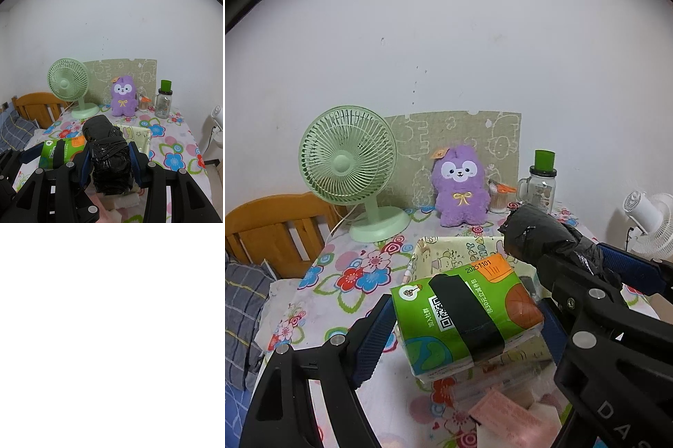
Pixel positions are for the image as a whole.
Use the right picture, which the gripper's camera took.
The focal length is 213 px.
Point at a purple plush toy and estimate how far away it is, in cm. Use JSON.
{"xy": [460, 189], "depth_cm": 50.0}
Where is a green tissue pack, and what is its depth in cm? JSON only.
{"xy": [467, 315], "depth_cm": 10.0}
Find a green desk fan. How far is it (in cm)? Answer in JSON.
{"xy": [350, 169], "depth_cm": 34.3}
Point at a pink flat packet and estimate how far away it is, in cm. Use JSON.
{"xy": [512, 419], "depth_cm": 15.0}
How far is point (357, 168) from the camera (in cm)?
34.8
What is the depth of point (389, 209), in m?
0.58
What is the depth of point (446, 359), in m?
0.09
